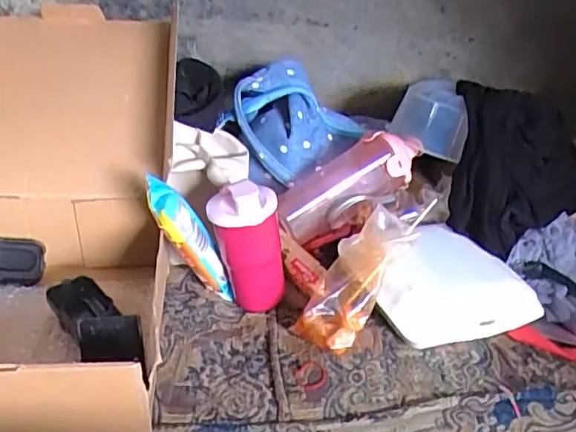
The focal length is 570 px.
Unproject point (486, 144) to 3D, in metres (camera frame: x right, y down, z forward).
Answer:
(0.242, -0.087, 0.699)

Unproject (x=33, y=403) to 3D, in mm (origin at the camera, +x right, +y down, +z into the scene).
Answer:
(-197, 145, 446)

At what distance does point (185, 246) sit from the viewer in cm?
60.8

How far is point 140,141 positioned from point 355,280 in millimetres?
307

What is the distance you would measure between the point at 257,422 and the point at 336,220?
0.300 meters

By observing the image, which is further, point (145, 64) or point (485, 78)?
point (485, 78)

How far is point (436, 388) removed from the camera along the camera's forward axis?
569 millimetres

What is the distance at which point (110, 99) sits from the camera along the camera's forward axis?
70.0 cm

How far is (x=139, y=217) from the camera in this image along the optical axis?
0.660m

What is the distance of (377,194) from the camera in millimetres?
752

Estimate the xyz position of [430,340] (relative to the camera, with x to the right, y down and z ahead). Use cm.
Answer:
(15.2, 13.2, 61.1)

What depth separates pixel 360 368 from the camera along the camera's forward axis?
58.3cm

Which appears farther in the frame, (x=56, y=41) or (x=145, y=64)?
(x=56, y=41)

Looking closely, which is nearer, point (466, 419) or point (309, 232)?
point (466, 419)

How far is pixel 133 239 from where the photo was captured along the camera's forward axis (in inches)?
26.58

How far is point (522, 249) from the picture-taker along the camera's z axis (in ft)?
2.259

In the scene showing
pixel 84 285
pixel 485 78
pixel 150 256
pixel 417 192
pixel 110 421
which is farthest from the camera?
pixel 485 78

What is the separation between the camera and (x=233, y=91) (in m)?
0.802

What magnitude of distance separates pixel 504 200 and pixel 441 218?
0.084m

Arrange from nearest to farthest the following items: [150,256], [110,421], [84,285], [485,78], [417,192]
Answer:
[110,421] < [84,285] < [150,256] < [417,192] < [485,78]

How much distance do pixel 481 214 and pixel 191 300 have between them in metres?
0.362

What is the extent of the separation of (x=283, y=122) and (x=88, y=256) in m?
0.339

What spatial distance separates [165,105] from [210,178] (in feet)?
0.387
